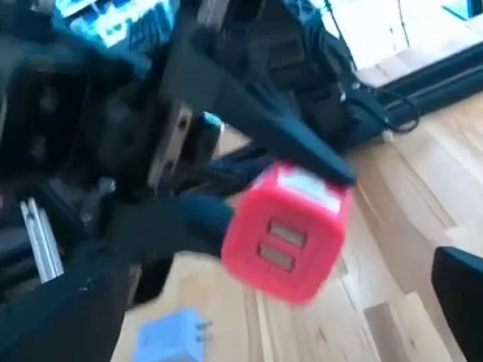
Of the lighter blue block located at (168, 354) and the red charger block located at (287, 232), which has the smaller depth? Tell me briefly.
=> That would be the red charger block.
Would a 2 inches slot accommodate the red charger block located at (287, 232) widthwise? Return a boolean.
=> True
